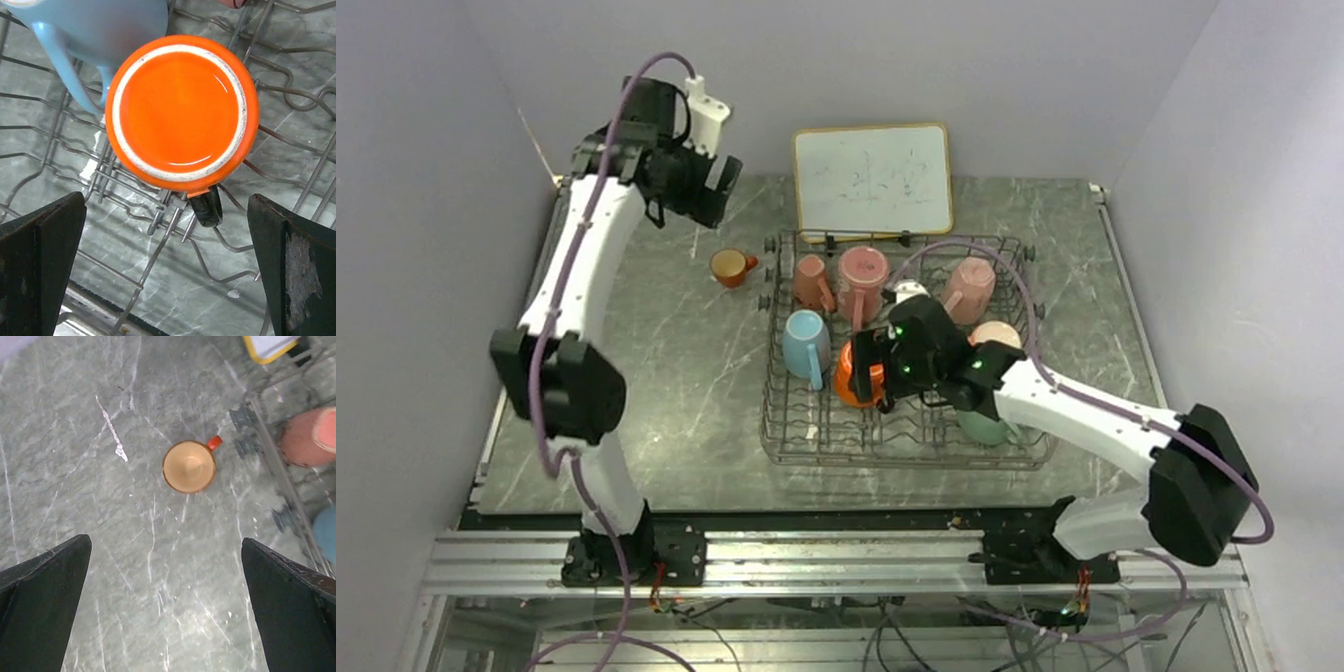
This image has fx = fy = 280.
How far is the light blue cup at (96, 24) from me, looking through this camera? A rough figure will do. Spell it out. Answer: Sixteen centimetres
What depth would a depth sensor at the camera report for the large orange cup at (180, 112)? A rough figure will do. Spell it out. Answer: Fifteen centimetres
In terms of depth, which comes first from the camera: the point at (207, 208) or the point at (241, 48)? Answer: The point at (207, 208)
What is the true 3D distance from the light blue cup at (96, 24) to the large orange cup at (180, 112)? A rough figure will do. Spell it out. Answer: Seven centimetres
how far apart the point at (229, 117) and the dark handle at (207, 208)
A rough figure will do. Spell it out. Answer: Six centimetres
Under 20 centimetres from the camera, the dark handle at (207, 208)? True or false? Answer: True
